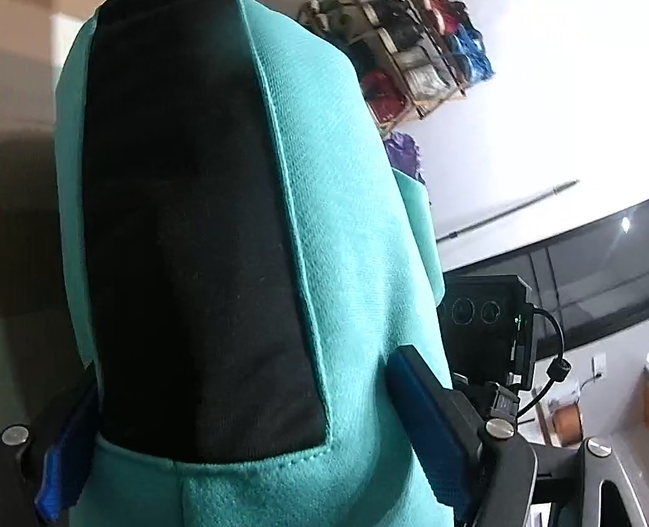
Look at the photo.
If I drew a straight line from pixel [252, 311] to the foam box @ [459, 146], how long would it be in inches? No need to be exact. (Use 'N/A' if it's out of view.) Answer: N/A
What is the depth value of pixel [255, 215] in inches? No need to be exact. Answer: 4 inches
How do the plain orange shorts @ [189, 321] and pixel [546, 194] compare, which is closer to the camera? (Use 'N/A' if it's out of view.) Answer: N/A
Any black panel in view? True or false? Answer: True
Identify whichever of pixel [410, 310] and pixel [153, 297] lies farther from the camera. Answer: Pixel [410, 310]
